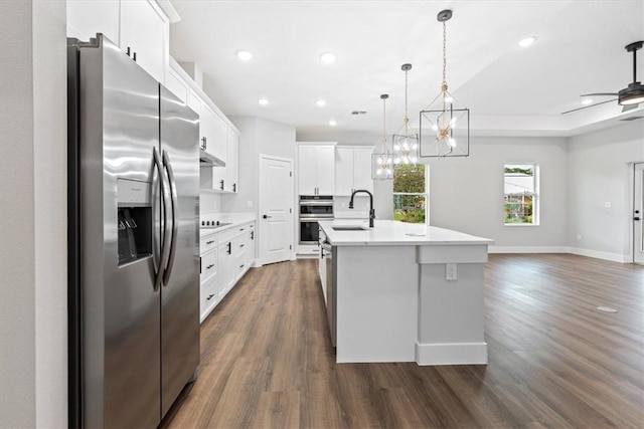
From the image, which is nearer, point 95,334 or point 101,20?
point 95,334

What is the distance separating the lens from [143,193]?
53.0 inches

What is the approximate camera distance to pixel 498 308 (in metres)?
3.45

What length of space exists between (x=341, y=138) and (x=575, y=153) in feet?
18.1

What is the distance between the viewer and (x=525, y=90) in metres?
5.15

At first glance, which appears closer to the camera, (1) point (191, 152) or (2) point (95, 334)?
(2) point (95, 334)

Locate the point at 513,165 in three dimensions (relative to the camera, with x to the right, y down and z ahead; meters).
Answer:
(4.65, -1.20, 7.57)

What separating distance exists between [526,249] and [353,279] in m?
7.01

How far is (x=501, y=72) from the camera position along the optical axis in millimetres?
4398

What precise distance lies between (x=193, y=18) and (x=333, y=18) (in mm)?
1299

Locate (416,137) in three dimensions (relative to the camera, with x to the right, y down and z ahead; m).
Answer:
(0.99, -0.82, 3.29)

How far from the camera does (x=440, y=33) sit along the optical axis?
3172 millimetres

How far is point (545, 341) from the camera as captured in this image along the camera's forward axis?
2639mm

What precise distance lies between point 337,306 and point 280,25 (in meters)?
2.67

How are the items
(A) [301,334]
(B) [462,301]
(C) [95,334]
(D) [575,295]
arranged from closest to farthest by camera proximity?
(C) [95,334] → (B) [462,301] → (A) [301,334] → (D) [575,295]

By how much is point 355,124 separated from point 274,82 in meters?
2.65

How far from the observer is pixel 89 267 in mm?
1088

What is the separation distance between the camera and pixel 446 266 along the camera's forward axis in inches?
90.0

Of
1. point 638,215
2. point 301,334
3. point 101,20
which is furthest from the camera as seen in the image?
point 638,215

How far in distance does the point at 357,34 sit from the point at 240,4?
3.83 feet

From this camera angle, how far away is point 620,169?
6.37 m

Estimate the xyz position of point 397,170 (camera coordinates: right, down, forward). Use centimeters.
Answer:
(185, -108, 758)

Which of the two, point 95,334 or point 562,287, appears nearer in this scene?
point 95,334
